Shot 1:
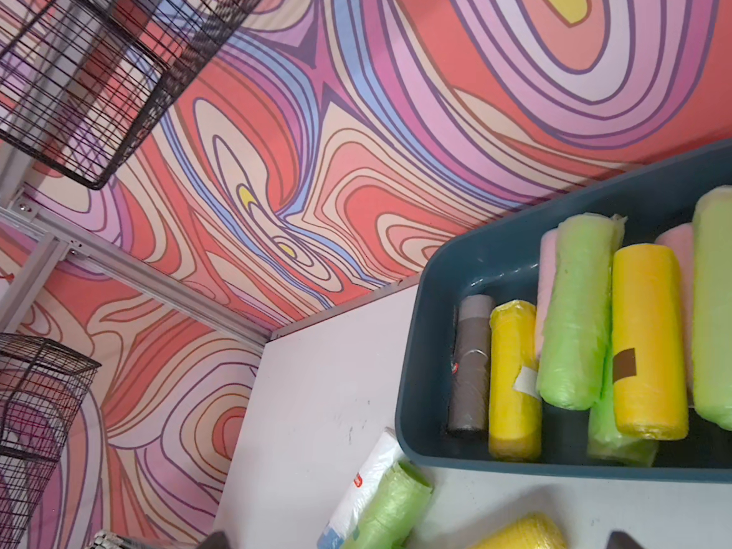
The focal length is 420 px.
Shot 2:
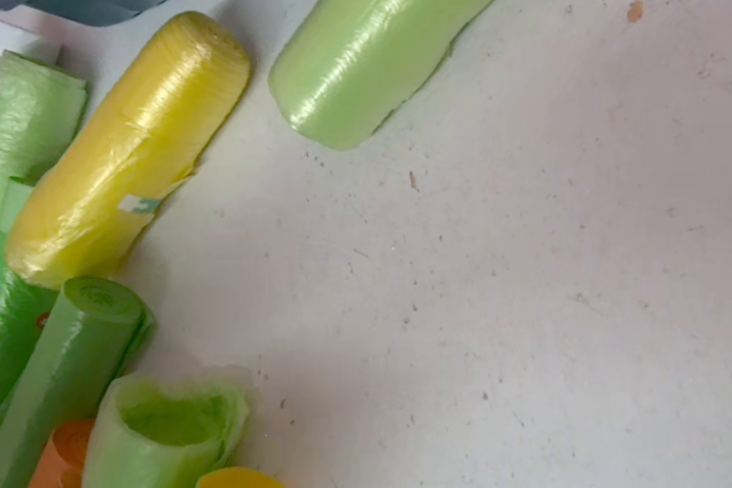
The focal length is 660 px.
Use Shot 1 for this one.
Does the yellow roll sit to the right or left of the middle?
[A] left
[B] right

[B]

